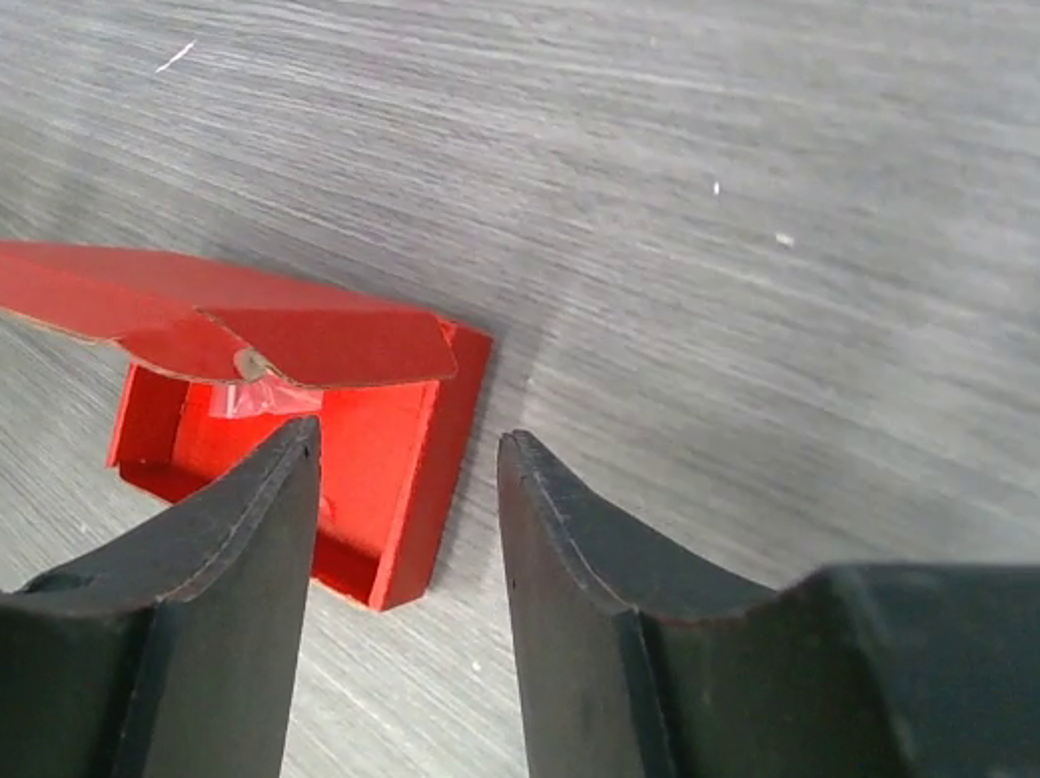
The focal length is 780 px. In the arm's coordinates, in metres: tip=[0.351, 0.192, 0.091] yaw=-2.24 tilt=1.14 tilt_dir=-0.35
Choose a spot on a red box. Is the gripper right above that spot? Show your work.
Red box: at (198, 322)
Going straight down, the gripper lands at: (568, 452)
Error right in the image ≈ -0.033 m
Error up in the image ≈ 0.022 m
Image right, in the arm's axes = (cos(yaw), sin(yaw)) = (cos(-2.24), sin(-2.24)) = (-0.620, -0.784)
Image up, in the arm's axes = (-sin(yaw), cos(yaw)) = (0.784, -0.620)
Move = error right × image right + error up × image up = -0.033 × (-0.620, -0.784) + 0.022 × (0.784, -0.620) = (0.038, 0.012) m
New position = tip + move = (0.351, 0.192) + (0.038, 0.012) = (0.389, 0.204) m
Distance to move = √(0.038² + 0.012²) = 0.040 m
Lined up (within 0.02 m)? 0.040 ≥ 0.02, so no
